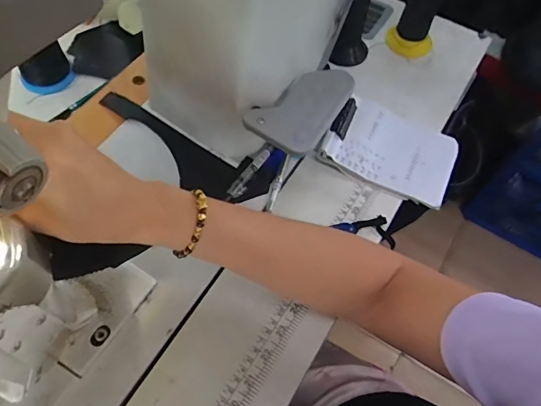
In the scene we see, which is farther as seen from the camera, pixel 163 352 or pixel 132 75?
pixel 132 75

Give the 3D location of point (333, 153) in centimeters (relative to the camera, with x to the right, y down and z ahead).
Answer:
(7.2, -5.6, 51.5)

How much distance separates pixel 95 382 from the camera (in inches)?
14.69

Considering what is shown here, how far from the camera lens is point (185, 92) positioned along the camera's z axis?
44.7cm

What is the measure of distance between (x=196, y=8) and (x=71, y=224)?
18.7 centimetres

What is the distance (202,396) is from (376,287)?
0.177 metres

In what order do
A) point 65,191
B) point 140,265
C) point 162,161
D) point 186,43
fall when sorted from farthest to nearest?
1. point 162,161
2. point 140,265
3. point 186,43
4. point 65,191

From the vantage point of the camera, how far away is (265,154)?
1.621ft

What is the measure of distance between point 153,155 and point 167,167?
0.066 ft

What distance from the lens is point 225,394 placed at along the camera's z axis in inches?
15.01

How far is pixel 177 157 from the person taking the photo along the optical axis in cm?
48.5

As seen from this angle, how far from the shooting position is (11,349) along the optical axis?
0.899 feet

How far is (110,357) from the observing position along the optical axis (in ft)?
1.257

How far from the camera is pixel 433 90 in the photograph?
57.9 cm

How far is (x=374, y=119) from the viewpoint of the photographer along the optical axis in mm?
532

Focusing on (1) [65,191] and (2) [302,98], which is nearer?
(1) [65,191]

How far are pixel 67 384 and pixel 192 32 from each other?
1.006 feet

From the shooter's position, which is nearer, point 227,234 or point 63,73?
point 227,234

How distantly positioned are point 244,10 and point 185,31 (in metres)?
0.073

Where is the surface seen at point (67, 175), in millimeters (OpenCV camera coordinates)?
(-114, -16, 250)

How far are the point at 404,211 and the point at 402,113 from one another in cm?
14.5

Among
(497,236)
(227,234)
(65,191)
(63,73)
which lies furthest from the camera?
(497,236)

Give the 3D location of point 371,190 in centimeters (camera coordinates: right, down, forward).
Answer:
(11.4, -1.4, 50.1)
